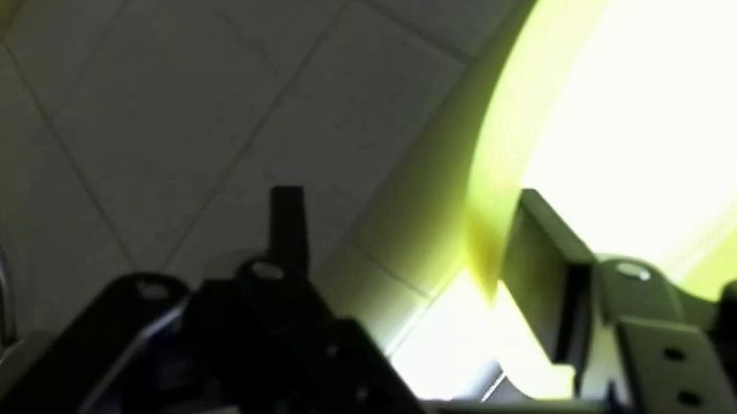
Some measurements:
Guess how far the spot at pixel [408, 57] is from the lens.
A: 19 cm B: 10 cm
A
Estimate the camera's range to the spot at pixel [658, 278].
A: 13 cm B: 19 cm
A
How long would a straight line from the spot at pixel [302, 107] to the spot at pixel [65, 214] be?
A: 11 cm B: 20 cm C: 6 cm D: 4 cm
A
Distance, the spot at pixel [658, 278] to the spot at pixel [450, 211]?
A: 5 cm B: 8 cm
A
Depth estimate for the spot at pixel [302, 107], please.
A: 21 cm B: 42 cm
A
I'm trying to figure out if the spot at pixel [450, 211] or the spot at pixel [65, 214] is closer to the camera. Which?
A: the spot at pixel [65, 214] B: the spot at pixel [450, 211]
B
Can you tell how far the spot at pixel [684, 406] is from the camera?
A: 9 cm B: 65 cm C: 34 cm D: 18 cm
A
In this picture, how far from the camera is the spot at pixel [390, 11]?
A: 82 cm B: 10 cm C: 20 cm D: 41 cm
C
